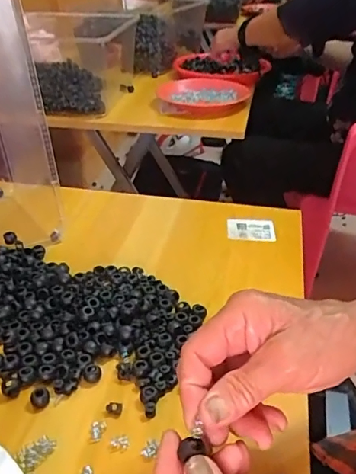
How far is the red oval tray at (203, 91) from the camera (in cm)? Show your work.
Edges: (156, 93), (250, 93)
True size ≈ 20.2 cm
Size in pixels = 250 - 156 = 94 px
Focal length ≈ 470 px
Depth = focal length * true size / size in pixels = 470 * 20.2 / 94 = 101.0 cm
